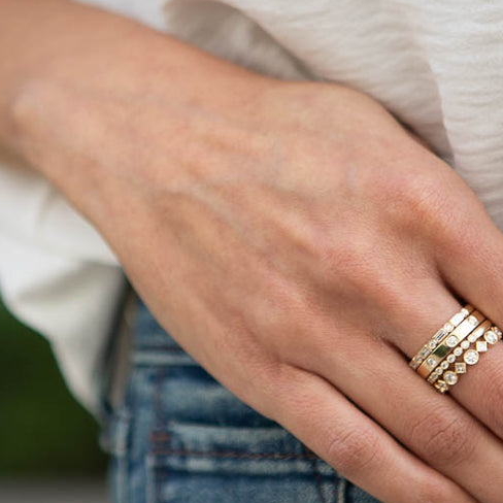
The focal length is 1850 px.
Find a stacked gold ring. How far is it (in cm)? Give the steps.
Pixel: (456, 348)
Edges: (423, 378), (487, 319)
Apparent span = √((487 − 423)² + (378 − 319)²) = 87 px
Physical span ≈ 1.9 cm
Depth = focal length × physical span / apparent span = 1850 × 1.9 / 87 = 40.4 cm
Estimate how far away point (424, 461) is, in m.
0.41
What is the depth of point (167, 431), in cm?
44.7
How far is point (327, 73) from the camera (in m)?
0.43
